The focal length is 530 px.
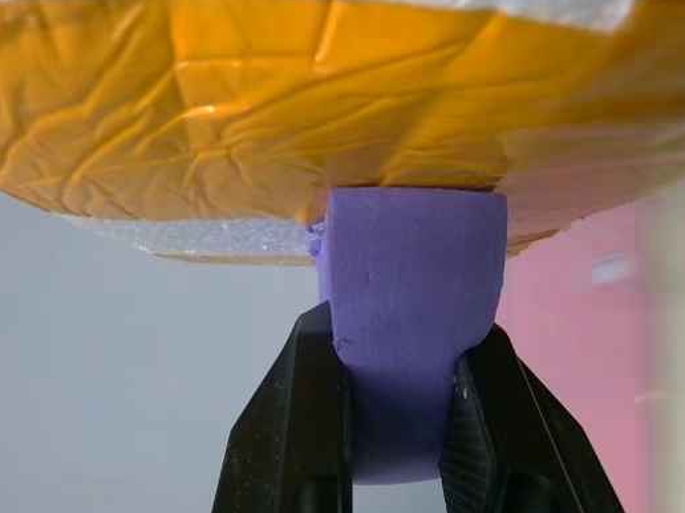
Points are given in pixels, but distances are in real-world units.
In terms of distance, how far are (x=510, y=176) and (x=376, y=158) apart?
18 millimetres

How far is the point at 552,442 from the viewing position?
0.064m

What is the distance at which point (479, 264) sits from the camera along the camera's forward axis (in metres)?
0.069

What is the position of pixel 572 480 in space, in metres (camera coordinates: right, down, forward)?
(0.027, 0.026, 0.060)

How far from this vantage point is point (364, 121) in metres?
0.057

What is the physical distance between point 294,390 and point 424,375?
1.9 cm

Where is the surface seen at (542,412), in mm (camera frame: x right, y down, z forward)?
(26, 21, 68)

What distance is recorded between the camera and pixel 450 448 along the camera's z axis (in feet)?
0.250

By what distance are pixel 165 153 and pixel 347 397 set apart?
1.50 inches

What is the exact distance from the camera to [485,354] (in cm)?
7.3

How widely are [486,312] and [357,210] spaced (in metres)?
0.022

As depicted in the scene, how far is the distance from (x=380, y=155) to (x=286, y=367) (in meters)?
0.031

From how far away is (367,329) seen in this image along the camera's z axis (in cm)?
7.0

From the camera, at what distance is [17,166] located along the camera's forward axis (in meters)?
0.068

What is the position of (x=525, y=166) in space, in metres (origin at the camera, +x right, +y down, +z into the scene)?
(0.022, -0.011, 0.064)

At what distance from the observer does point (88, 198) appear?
78 millimetres

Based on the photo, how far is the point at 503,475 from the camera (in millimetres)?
61
